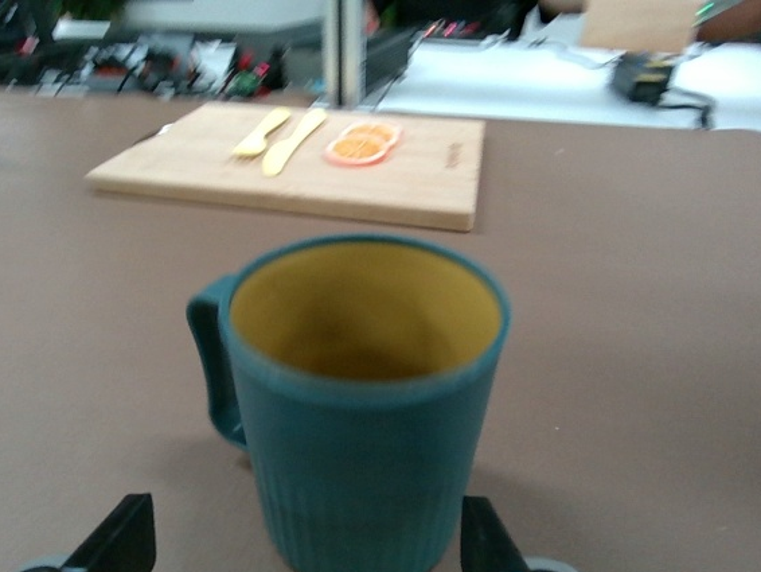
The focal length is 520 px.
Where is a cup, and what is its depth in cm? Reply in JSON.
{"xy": [363, 390], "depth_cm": 12.5}
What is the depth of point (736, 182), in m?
0.467
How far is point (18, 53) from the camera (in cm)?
84.4
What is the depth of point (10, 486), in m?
0.211
